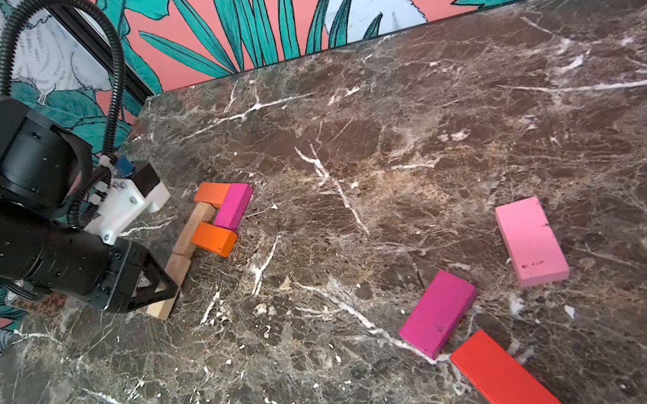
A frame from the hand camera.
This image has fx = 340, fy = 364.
From where the picture was taken, the surface at (240,318) is about 34.7 cm away.
From the viewpoint of this photo, the surface at (131,101) is 76.4 cm away.
The range from the camera to the surface at (210,288) is 38.6 cm.
The surface at (360,388) and the surface at (79,128) differ in depth, and the closer of them is the surface at (360,388).
The actual distance between the surface at (240,318) and the surface at (209,161) is close to 26.4 cm.
